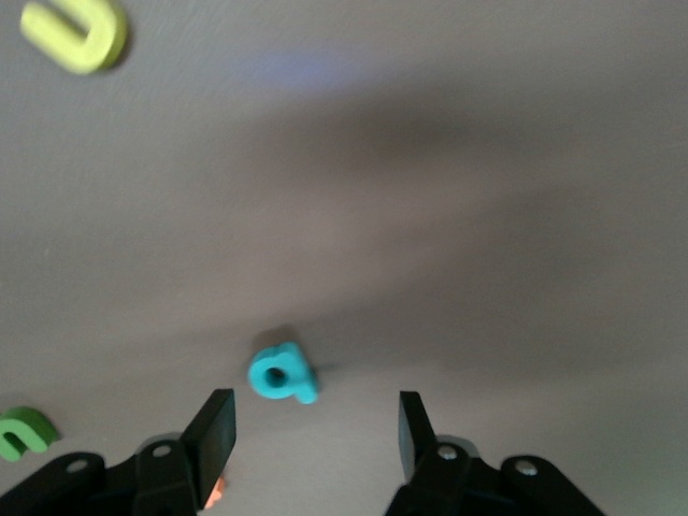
Which of these is closer to the viewer: the spot at column 568, row 38 or the spot at column 360, row 428? Going with the spot at column 568, row 38.
Which of these is closer to the viewer: the spot at column 475, row 218 or the spot at column 266, row 65? Going with the spot at column 266, row 65.
